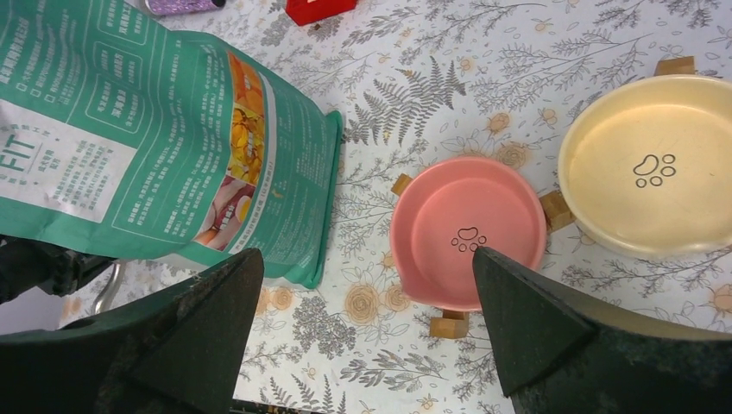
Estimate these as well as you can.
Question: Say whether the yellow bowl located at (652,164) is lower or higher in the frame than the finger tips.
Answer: The yellow bowl located at (652,164) is higher in the frame.

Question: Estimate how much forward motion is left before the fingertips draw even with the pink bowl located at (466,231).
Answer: 11.6 cm ahead.

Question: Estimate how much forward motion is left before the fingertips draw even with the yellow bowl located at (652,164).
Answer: 12.1 cm ahead.

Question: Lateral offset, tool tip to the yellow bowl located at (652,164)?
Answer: It's 21.0 cm right.

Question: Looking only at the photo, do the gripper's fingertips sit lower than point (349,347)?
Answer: No.

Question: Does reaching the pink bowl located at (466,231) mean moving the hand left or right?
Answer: Right.

